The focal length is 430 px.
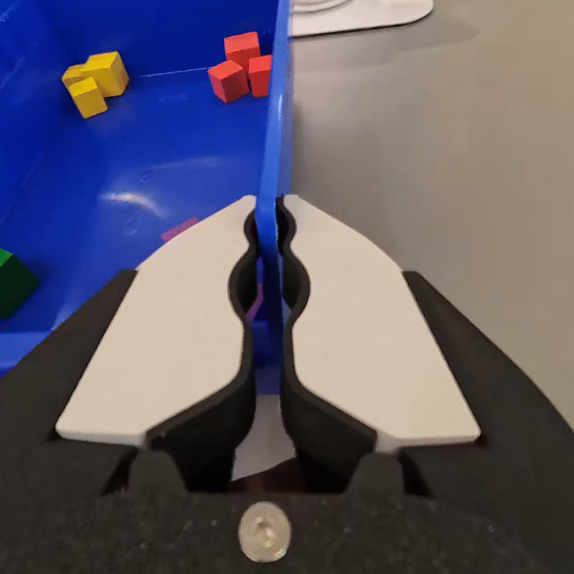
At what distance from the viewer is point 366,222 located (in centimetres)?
24.7

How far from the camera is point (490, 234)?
0.748ft

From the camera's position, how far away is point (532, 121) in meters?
0.270

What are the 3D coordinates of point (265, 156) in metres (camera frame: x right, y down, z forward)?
(-0.007, -0.040, 0.125)

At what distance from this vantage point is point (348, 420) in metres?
0.069

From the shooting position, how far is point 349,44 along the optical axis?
14.49 inches

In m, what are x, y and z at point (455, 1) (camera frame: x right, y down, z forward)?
(0.157, -0.271, 0.378)

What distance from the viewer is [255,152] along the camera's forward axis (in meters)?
0.265

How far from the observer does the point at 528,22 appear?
0.337 metres

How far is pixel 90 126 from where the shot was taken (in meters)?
0.311

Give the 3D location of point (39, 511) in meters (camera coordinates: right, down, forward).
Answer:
(-0.031, 0.027, 0.057)

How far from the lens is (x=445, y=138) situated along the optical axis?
275 mm
